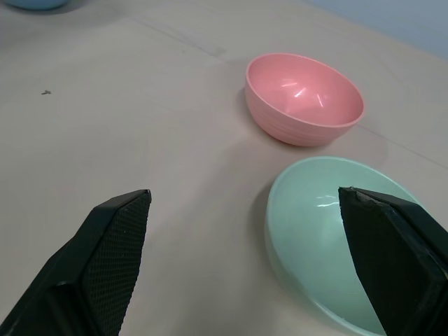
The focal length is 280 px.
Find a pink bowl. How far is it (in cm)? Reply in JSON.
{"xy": [301, 101], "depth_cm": 33.7}
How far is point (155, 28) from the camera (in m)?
0.418
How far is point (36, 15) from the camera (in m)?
0.376
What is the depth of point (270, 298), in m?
0.191
